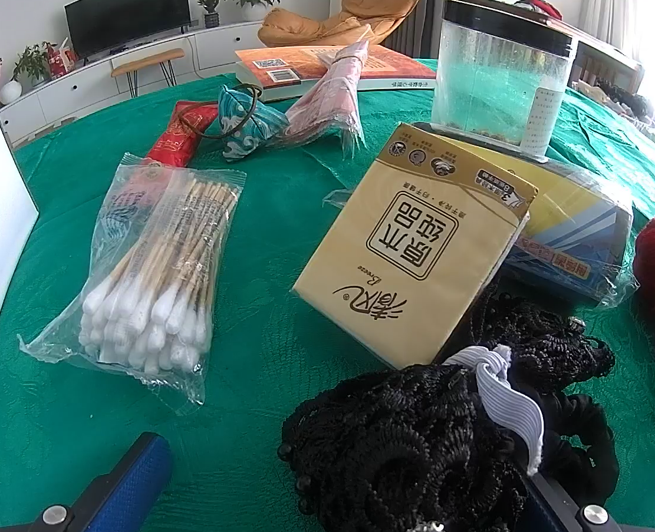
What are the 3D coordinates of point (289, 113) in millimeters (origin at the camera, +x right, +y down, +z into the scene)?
(-28, -119, 263)

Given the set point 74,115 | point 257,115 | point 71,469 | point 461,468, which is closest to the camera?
point 461,468

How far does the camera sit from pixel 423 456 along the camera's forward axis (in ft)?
0.216

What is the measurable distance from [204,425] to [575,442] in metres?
0.133

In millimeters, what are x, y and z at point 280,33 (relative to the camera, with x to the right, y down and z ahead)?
(-241, -1290, 1691)

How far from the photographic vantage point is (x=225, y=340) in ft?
0.440

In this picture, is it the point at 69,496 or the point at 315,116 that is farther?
the point at 315,116

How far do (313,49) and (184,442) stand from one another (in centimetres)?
45.8

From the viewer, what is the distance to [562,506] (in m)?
0.057

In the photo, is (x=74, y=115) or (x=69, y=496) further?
(x=74, y=115)

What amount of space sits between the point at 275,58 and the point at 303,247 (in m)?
0.314

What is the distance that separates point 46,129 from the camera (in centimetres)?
190.6

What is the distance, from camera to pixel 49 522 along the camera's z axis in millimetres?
48

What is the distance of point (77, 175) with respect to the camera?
0.822 feet

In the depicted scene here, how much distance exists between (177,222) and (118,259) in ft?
0.106

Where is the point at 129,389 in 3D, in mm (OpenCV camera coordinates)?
(-76, 44, 117)

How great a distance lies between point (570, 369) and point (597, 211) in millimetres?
74

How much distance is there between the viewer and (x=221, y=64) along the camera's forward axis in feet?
7.477

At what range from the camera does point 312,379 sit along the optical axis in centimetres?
12.3

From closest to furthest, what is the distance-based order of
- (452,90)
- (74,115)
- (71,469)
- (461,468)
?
(461,468)
(71,469)
(452,90)
(74,115)

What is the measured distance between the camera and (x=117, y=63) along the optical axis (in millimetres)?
1933

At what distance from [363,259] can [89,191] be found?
0.739ft

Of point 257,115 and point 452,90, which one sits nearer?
point 452,90
